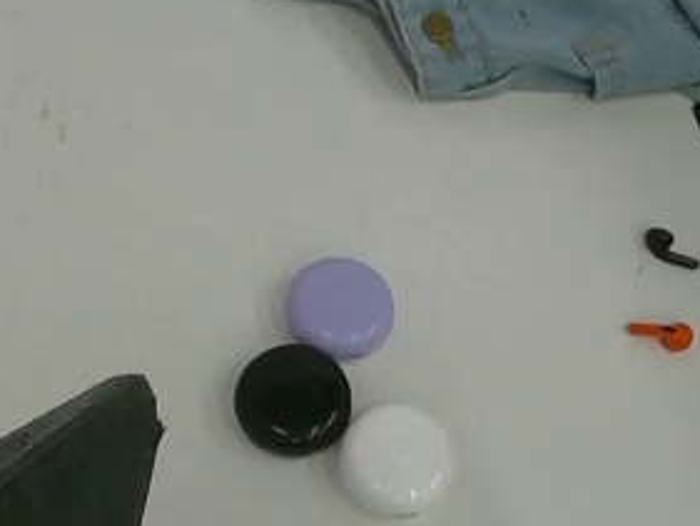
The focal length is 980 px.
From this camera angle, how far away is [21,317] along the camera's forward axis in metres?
0.43

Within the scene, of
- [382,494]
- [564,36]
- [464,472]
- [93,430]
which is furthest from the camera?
[564,36]

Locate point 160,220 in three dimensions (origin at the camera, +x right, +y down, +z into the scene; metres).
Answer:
(-0.087, -0.020, 0.464)

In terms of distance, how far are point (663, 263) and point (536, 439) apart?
0.13m

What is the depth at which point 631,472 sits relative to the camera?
43.1 cm

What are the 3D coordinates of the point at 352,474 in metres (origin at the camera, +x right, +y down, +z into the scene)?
(0.002, 0.086, 0.396)

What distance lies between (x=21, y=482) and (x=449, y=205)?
1.321 ft

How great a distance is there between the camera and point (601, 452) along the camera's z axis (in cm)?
43.4

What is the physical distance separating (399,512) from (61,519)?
0.29 meters

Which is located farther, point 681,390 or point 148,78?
point 148,78

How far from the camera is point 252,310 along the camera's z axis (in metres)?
0.45

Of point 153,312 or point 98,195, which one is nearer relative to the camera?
point 153,312

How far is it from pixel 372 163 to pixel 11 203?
0.567 ft

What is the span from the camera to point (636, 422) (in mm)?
445

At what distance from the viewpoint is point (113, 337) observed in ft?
1.41

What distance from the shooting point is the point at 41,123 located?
0.48 m

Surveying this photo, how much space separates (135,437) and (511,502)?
30.1cm

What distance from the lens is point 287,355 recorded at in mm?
418

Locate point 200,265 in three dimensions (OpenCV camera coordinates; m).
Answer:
(-0.068, 0.001, 0.455)

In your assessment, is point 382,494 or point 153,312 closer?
point 382,494

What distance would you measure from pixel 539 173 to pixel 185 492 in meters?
0.25

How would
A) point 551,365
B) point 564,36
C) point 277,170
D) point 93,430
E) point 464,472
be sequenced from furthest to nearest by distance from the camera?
point 564,36, point 277,170, point 551,365, point 464,472, point 93,430

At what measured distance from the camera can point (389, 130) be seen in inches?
20.32
